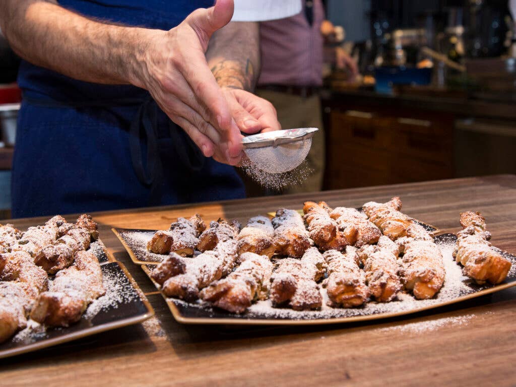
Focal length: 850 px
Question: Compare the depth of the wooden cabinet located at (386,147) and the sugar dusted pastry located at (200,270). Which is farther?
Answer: the wooden cabinet

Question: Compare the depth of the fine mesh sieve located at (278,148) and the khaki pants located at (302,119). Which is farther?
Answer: the khaki pants

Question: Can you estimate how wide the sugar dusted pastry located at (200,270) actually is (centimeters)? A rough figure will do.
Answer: 5cm

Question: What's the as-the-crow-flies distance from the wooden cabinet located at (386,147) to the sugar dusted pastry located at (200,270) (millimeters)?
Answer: 2057mm

